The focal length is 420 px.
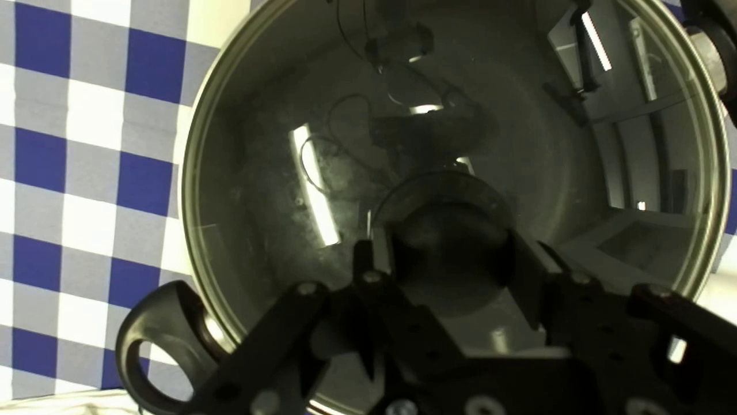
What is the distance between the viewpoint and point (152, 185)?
0.320 meters

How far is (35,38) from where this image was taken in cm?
29.7

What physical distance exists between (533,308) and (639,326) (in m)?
0.034

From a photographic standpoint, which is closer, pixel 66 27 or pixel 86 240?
pixel 66 27

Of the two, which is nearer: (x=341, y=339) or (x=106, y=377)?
(x=341, y=339)

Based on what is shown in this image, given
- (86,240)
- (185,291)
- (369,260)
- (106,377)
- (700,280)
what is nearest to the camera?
(369,260)

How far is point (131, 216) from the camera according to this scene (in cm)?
32.8

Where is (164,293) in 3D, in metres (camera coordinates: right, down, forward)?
(-0.108, 0.045, 0.226)

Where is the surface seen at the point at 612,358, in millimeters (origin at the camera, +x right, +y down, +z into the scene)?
(50, 31, 87)

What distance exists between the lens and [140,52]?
29.5 cm

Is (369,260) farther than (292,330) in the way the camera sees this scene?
Yes

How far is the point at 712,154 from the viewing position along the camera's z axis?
7.37 inches

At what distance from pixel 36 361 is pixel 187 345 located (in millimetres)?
250

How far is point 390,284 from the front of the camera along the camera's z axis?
12.3cm

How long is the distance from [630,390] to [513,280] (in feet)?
0.288

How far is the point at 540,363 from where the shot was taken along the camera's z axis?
0.095m

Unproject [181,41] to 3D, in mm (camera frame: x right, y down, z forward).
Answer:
(-128, -115, 291)

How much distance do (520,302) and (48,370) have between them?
417 mm

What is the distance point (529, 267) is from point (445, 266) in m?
0.029

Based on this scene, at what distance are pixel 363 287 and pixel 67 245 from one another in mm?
323

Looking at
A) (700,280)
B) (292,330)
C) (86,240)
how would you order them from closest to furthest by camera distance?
(292,330), (700,280), (86,240)

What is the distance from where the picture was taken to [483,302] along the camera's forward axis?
160mm

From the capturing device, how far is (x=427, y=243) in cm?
15.5
